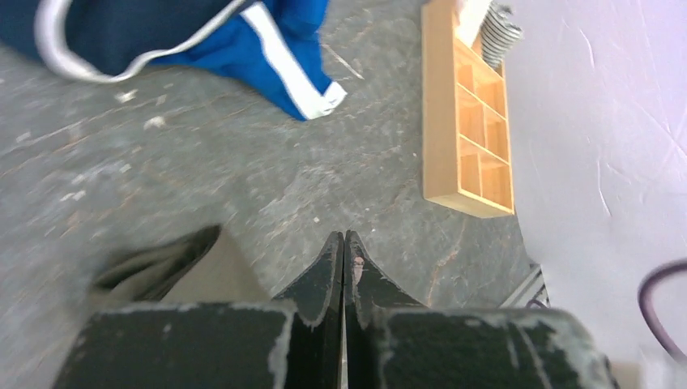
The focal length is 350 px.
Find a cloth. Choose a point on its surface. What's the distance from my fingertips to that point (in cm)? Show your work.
Where the fingertips would meet: at (344, 239), depth ~ 14.9 cm
Cloth: at (249, 40), depth ~ 26.3 cm
Ahead = object depth - fingertip depth = 26.3 - 14.9 = 11.4 cm
Right of the fingertips ~ -7.4 cm
Down from the fingertips ~ -13.6 cm
Total distance = sqrt(ahead**2 + right**2 + down**2) = sqrt(11.4**2 + (-7.4)**2 + (-13.6)**2) = 19.2 cm
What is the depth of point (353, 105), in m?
0.40
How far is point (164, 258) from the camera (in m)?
0.24
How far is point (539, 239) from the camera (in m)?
0.68
